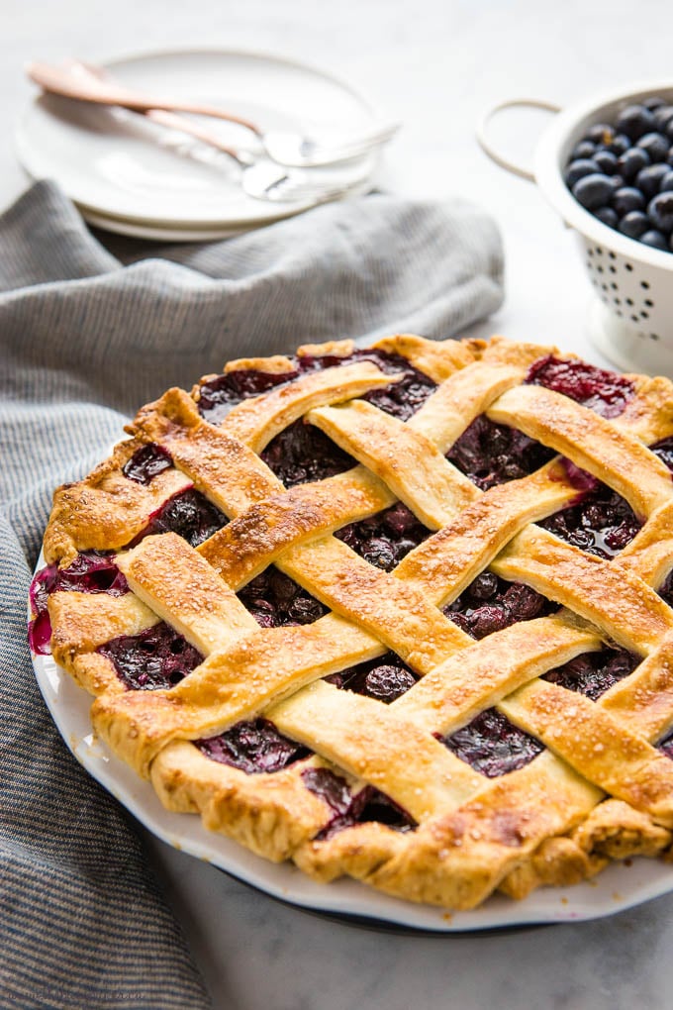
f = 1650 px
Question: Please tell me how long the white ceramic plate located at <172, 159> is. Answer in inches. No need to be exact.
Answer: Roughly 7 in

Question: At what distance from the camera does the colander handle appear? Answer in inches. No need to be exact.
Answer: Roughly 28 in

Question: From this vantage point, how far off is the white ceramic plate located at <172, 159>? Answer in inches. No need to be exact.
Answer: Roughly 31 in

